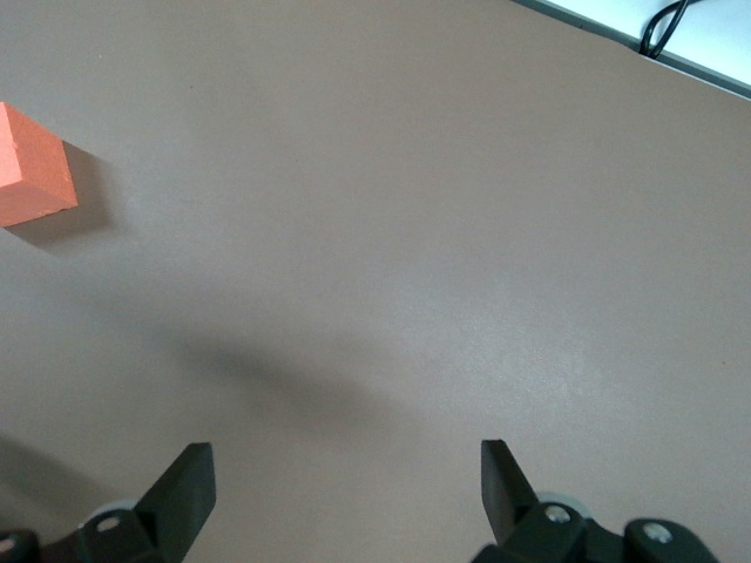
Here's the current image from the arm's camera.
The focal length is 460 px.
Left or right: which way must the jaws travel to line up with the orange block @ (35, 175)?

Left.

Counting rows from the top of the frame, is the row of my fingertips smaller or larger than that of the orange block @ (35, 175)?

Larger.

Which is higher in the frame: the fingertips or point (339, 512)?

The fingertips.

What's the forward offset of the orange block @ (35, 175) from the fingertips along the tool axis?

0.17m.

